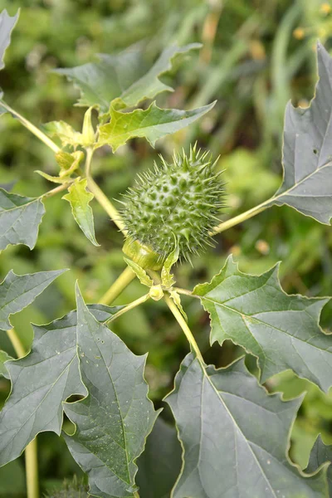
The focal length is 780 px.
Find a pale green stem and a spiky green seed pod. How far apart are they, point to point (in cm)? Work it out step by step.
Pale green stem: pixel (184, 328), depth ≈ 29.5 cm
Spiky green seed pod: pixel (175, 205), depth ≈ 31.3 cm
Difference across the image ≈ 4.8 cm
Depth difference = 31.3 − 29.5 = 1.8 cm
Total distance = √(difference across the image² + depth difference²) = √(4.8² + 1.8²) = 5.1 cm
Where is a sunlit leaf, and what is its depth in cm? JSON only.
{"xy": [146, 124], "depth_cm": 31.1}
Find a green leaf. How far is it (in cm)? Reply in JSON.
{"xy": [123, 76], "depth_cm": 37.0}
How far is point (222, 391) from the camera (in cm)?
28.6
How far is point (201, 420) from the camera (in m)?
0.279
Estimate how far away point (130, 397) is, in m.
0.278
